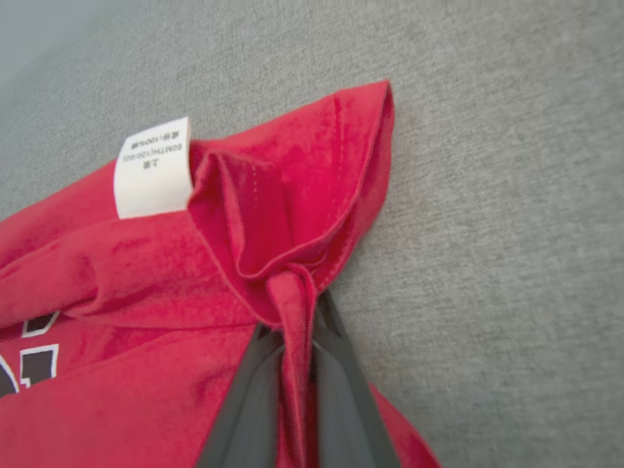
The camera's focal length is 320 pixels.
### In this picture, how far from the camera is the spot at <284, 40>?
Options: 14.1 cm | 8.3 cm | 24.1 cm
14.1 cm

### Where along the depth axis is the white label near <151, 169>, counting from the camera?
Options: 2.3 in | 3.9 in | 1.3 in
3.9 in

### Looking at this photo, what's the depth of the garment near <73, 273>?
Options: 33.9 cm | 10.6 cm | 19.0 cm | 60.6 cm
10.6 cm

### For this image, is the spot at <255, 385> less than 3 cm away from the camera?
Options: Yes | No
No

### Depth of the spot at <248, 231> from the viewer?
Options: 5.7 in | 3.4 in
3.4 in

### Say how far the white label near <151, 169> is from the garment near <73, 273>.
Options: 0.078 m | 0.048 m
0.048 m

